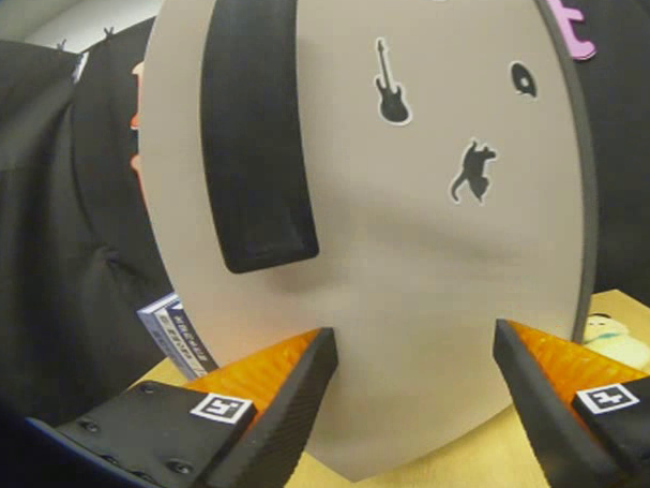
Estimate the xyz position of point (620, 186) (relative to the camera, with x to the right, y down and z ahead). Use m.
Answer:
(0.818, -0.172, 0.715)

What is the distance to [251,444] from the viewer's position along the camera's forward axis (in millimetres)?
79

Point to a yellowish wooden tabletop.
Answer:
(455, 476)

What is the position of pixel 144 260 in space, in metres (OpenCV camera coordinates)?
(-0.598, 0.072, 1.041)

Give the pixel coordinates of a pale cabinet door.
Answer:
[402, 240]

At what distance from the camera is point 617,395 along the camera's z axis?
0.065 metres

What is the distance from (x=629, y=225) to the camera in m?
0.731

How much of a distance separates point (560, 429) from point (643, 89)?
1.166 meters

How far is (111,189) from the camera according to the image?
3.354 feet

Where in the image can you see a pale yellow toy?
(614,340)

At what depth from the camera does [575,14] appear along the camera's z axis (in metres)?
0.627

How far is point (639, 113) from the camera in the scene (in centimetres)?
63.7

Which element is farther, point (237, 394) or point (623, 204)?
point (623, 204)

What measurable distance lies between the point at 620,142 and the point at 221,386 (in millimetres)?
1094

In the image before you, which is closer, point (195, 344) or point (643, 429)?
point (643, 429)

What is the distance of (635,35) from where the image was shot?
56.7 centimetres

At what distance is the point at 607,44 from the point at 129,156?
1.551m

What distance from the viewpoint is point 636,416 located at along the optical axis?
53 millimetres

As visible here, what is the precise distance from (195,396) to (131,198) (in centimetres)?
110.7
